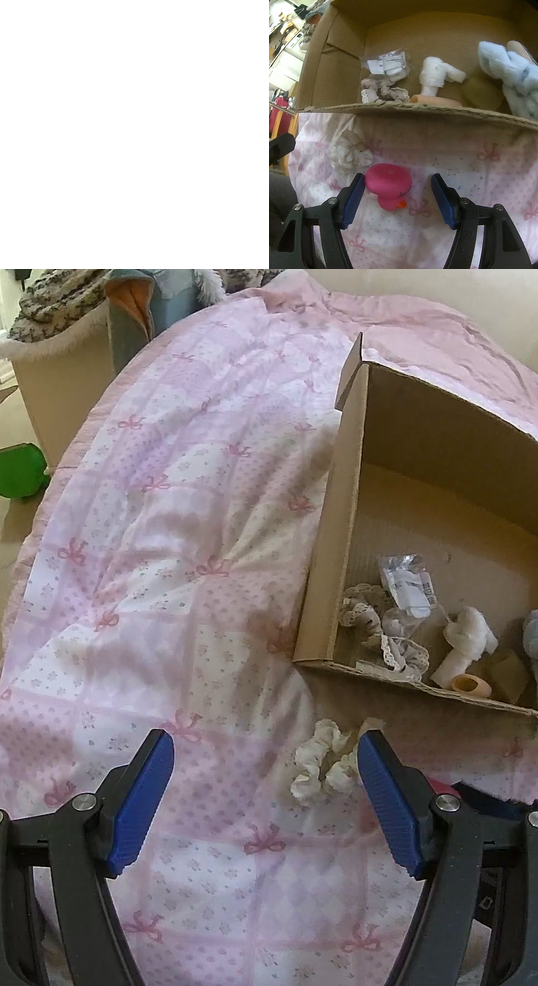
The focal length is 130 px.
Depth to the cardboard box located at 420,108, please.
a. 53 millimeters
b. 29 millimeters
a. 53 millimeters
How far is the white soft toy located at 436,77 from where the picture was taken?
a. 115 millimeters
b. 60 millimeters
a. 115 millimeters
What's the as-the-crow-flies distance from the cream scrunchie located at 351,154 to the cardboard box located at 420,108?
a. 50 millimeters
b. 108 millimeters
b. 108 millimeters
